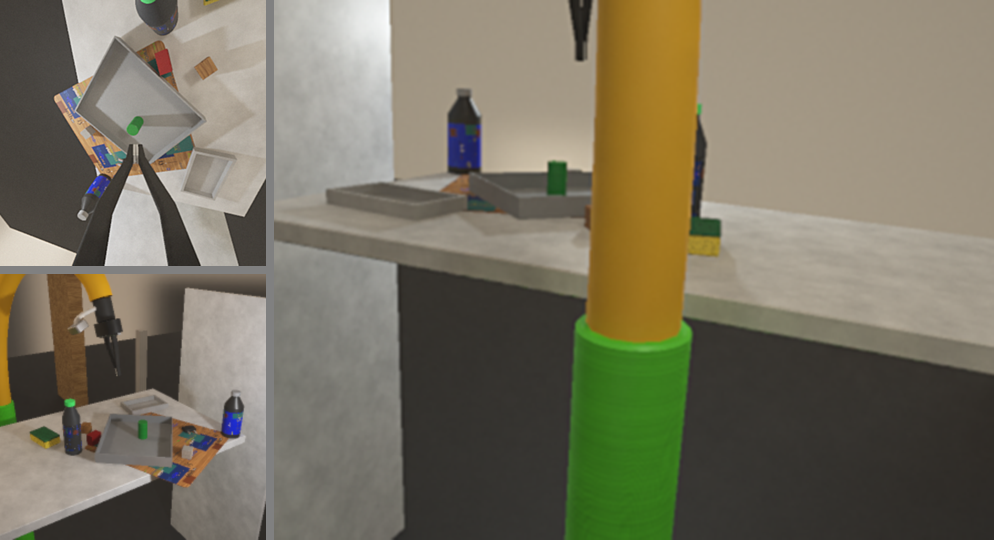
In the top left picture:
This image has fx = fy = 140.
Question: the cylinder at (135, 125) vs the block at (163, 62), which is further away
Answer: The cylinder

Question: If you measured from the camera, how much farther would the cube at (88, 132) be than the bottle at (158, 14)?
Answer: 26.6 centimetres

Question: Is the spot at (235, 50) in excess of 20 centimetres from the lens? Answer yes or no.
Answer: Yes

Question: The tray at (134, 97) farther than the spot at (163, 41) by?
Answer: 7.2 centimetres

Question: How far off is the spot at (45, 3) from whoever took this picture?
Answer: 119.5 centimetres

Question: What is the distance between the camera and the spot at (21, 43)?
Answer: 143.1 centimetres

